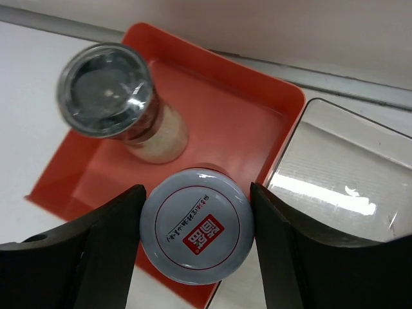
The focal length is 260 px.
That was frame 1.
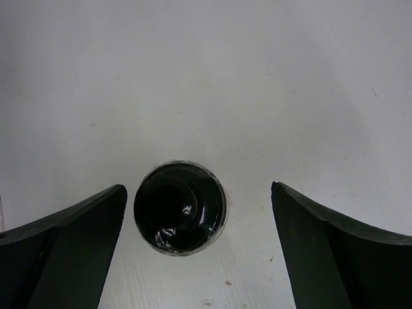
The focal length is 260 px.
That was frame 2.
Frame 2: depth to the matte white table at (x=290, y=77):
28.1 centimeters
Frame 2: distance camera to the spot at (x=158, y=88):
28.8 centimeters
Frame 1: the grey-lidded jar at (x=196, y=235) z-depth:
12.7 centimeters
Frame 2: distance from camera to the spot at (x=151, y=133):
27.6 centimeters
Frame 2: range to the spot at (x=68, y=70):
30.1 centimeters
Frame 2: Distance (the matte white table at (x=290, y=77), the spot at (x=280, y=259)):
19.1 centimeters
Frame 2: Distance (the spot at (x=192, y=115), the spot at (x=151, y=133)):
4.8 centimeters
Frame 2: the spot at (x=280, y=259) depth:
24.0 centimeters
